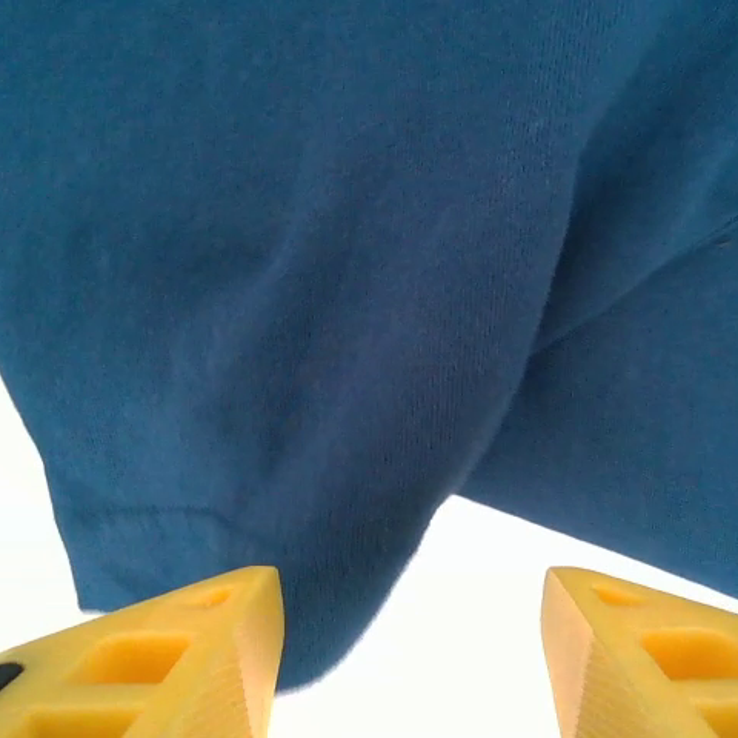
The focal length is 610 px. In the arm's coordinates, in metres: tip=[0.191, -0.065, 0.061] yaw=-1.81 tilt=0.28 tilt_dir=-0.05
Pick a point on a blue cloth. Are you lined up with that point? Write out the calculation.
Blue cloth: at (303, 268)
Spot straight below the gripper: (417, 534)
Error right in the picture ≈ -0.022 m
Error up in the picture ≈ 0.050 m
Picture right, in the arm's axes = (cos(yaw), sin(yaw)) = (cos(-1.81), sin(-1.81)) = (-0.237, -0.972)
Picture up, in the arm's axes = (-sin(yaw), cos(yaw)) = (0.972, -0.237)
Move = error right × picture right + error up × picture up = -0.022 × (-0.237, -0.972) + 0.050 × (0.972, -0.237) = (0.054, 0.010) m
Target = tip + move = (0.191, -0.065) + (0.054, 0.010) = (0.245, -0.055) m
Length of the move = √(0.054² + 0.010²) = 0.055 m
Lined up (within 0.02 m)? 0.055 ≥ 0.02, so no
